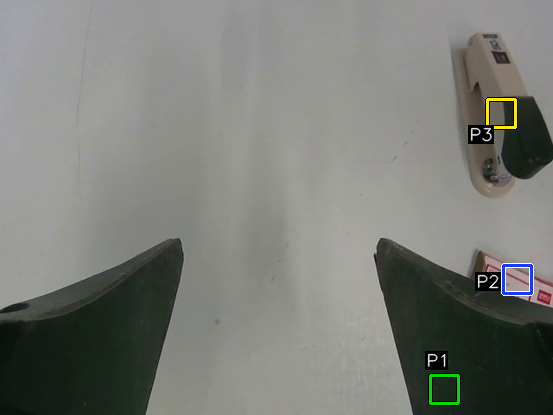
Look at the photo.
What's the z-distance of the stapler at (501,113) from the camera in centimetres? approx. 27.6 centimeters
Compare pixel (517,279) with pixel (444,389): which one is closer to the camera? pixel (444,389)
